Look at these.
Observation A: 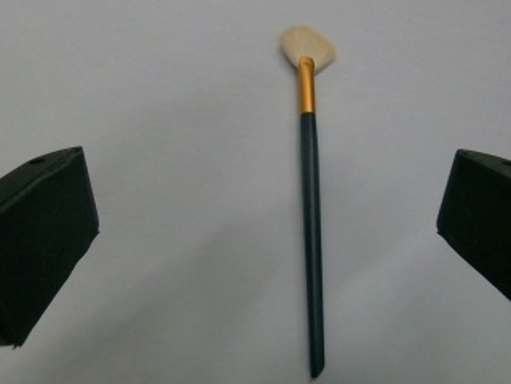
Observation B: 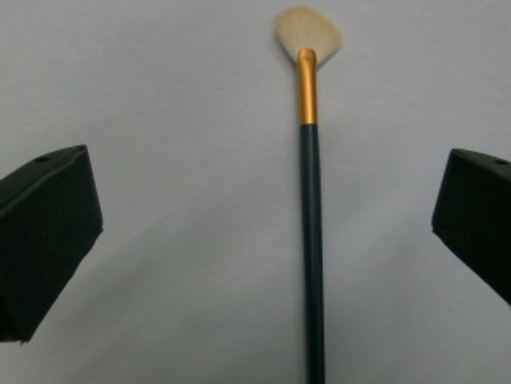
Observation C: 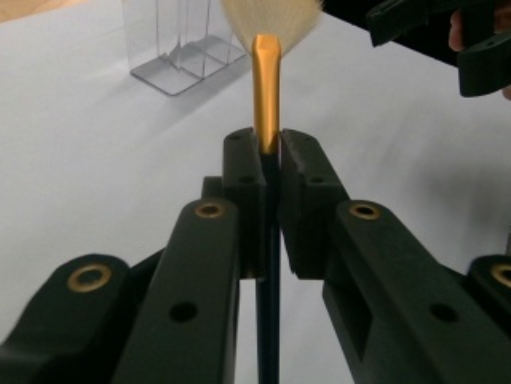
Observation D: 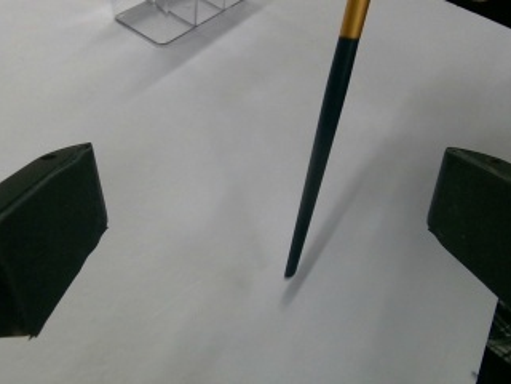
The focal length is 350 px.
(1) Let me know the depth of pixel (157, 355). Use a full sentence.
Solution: The camera is separated from pixel (157, 355) by 16 cm.
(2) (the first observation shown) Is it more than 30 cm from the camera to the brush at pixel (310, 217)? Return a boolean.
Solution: false
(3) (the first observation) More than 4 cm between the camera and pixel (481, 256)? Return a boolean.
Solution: true
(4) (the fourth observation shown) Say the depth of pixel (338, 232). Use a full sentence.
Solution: From the lens, pixel (338, 232) is about 22 cm away.
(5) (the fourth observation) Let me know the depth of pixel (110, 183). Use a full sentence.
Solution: The depth of pixel (110, 183) is 21 cm.
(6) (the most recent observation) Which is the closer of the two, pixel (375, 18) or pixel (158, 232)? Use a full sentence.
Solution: Between pixel (375, 18) and pixel (158, 232), the one more in the foreground is pixel (158, 232).
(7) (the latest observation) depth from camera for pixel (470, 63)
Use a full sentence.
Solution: The camera is separated from pixel (470, 63) by 36 cm.
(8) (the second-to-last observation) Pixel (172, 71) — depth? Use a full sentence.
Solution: From the lens, pixel (172, 71) is about 33 cm away.
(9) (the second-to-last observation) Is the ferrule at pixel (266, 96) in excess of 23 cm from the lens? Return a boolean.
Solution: false
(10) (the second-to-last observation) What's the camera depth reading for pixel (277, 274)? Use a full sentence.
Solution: From the look of it, pixel (277, 274) is 10 cm from the camera.
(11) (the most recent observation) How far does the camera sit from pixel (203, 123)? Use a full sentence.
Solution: Looking through the camera, pixel (203, 123) is about 25 cm away.
